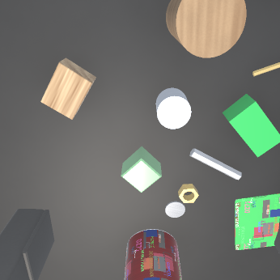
Prompt: Compute the distance from the fingertips to the nut. Report lengths in millimetres.
Response: Around 199 mm to the nut.

Prompt: does the block at column 141, row 169 fall within 70 mm of gripper tips
Response: no

Prompt: What do the fingertips have to move, sideways, up/down and forward/back, to reach the cylinder at column 207, row 17? Report lengths in millimetres.
Response: Move the gripper 25 mm to the right, 79 mm up and 80 mm forward.

Prompt: Approach-axis distance from fingertips to the driver bit at column 215, row 163, please. Report lengths in millimetres.
Response: 162 mm forward.

Prompt: What's the remaining forward stroke to the cap at column 172, row 108? Report lengths in millimetres.
Response: 140 mm ahead.

Prompt: Which direction and how far sideways to align the fingertips with the cap at column 172, row 108? Report lengths in millimetres.
Response: Estimate: 15 mm to the right.

Prompt: From the gripper's perspective, how far above or below its aim is the cap at column 172, row 108? Report lengths in millimetres.
Response: You need 12 mm up.

